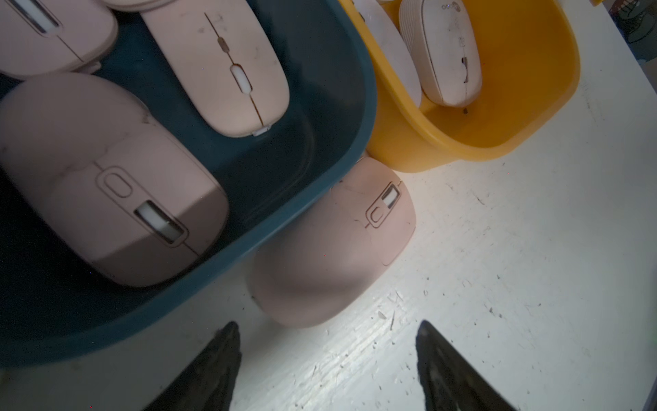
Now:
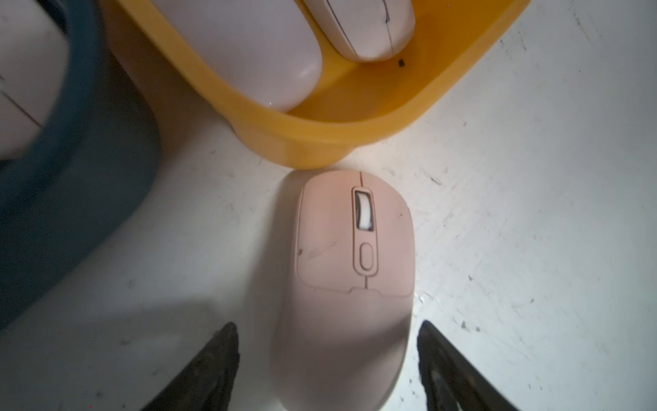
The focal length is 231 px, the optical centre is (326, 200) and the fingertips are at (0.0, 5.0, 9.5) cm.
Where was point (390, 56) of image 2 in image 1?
[463, 105]
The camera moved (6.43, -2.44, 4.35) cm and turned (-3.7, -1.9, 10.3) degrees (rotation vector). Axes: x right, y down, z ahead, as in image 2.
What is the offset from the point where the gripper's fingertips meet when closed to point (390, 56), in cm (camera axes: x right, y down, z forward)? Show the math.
Match in image 1: (463, 105)
Lens distortion: small
Corrected for the turn = (463, 105) rotated by (3.7, 1.9, -10.3) degrees = (457, 60)
Disparity in x = 457 − 390 = 67 px
Pixels from centre = 457 − 326 = 131 px
Depth = (focal length × move right − pixels from centre × move ahead) / disparity = (231 × 6.43 − 131 × 4.35) / 67 = (1485.33 − 569.85) / 67 = 915.48 / 67 = 13.7 cm
Right of the camera ≈ 3.8 cm
Down from the camera ≈ -8.0 cm
From the fingertips = (right, down, depth) − fingertips = (3.8, -8.0, 13.7) − (0.0, 5.0, 9.5) = (3.8, -13.0, 4.2) cm
Would closing now pinch that exact spot? no
